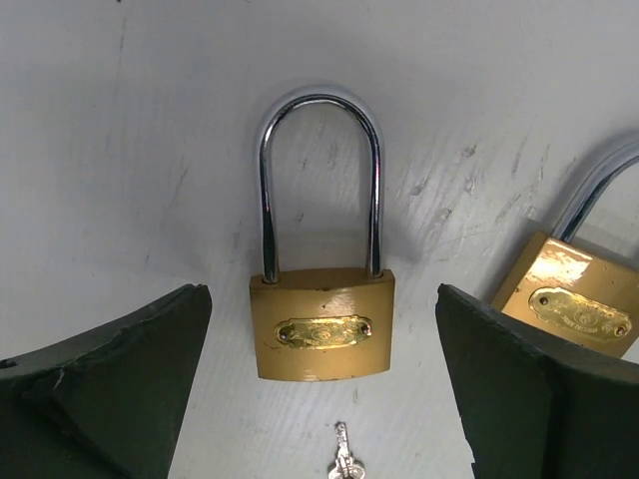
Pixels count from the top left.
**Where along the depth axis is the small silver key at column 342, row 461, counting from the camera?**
205 mm or so.

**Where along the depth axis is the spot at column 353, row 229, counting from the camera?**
155 mm or so.

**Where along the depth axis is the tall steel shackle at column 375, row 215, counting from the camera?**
150 mm or so.

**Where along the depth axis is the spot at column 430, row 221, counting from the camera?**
156 mm or so.

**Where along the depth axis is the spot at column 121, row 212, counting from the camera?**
146 mm or so.

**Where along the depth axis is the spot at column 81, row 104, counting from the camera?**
131 mm or so.

